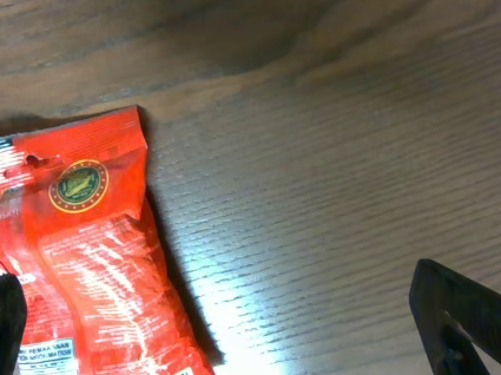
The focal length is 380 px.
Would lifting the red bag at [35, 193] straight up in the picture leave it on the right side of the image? no
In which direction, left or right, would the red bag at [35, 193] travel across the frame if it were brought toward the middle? right
